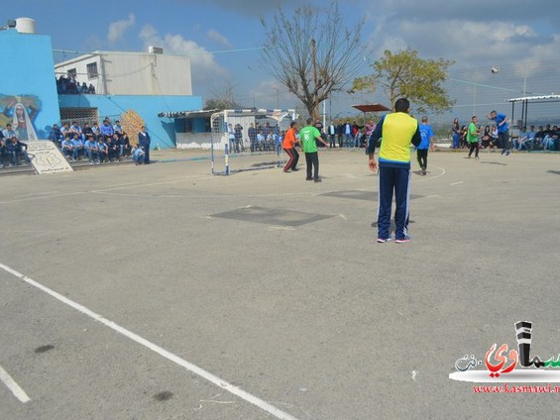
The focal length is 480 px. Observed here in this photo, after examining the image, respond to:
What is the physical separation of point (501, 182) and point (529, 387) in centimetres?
1085

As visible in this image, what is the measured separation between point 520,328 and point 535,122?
93.2 ft

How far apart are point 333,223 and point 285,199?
2935 millimetres

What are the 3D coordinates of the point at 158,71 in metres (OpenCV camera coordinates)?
(-10.32, -11.71, 40.20)

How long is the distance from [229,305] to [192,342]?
0.80m

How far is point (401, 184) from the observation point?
22.4 ft

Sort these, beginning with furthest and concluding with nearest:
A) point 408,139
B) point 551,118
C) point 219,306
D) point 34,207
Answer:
point 551,118 > point 34,207 > point 408,139 > point 219,306

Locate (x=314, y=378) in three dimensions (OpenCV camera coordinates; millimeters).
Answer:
(245, 1193, 3359)

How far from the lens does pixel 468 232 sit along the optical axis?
7.28 metres

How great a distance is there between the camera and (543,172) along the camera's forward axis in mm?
15012

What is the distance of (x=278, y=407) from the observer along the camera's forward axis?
3.04m

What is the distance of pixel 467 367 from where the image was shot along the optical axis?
11.3 feet

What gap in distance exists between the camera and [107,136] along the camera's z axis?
24.7 meters

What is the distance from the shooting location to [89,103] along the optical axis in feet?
108

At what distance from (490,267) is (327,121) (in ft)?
114

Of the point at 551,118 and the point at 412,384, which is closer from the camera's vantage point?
the point at 412,384

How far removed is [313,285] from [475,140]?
1780cm

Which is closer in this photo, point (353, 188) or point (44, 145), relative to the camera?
point (353, 188)

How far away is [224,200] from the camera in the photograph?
11.4 meters

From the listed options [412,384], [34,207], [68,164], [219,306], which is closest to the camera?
[412,384]

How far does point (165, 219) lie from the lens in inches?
366

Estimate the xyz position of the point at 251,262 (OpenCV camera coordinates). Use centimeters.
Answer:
(-37, 67, 616)

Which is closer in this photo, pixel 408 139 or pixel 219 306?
pixel 219 306
